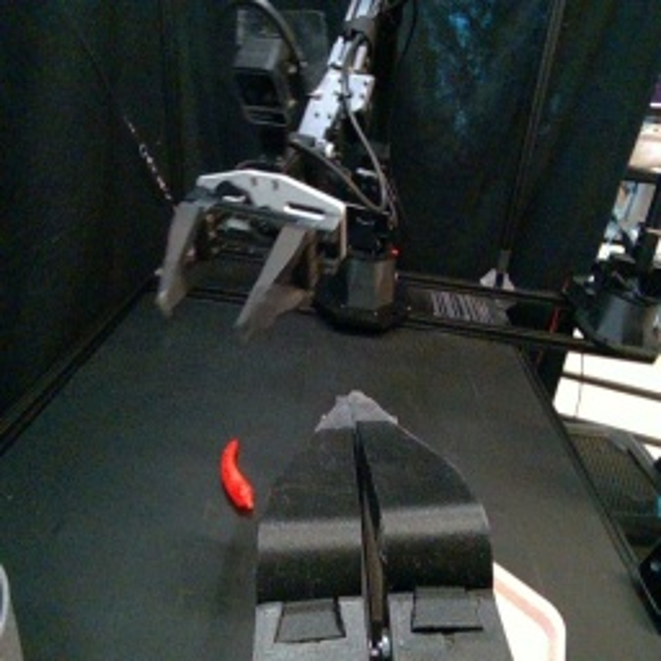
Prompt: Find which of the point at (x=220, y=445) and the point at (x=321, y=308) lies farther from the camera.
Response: The point at (x=321, y=308).

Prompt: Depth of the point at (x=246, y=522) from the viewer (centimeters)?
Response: Approximately 39.5 cm.

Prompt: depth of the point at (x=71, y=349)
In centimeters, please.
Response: Approximately 57.5 cm.

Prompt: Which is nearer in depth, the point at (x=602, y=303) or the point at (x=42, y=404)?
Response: The point at (x=42, y=404).

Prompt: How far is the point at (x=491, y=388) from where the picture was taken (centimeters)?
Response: Approximately 59.1 cm.

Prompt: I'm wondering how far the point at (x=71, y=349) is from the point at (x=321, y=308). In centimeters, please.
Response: Approximately 38.8 cm.

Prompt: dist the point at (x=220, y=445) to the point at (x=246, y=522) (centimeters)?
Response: Approximately 9.9 cm.

